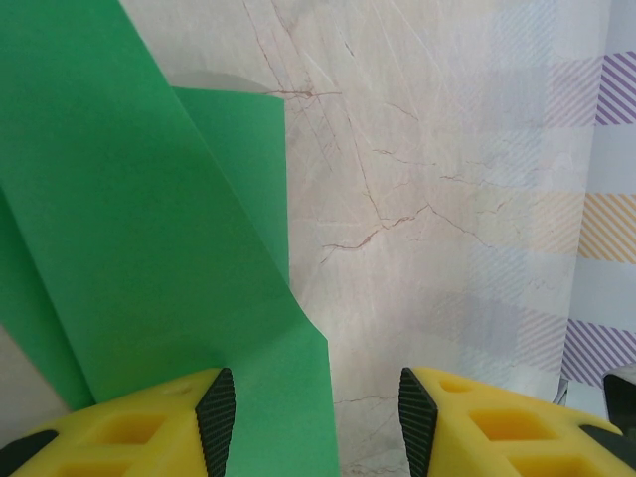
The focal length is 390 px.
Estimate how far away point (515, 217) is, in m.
0.26
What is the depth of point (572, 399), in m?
0.55
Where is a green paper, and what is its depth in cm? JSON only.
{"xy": [164, 283], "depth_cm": 8.2}
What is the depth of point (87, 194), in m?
0.07
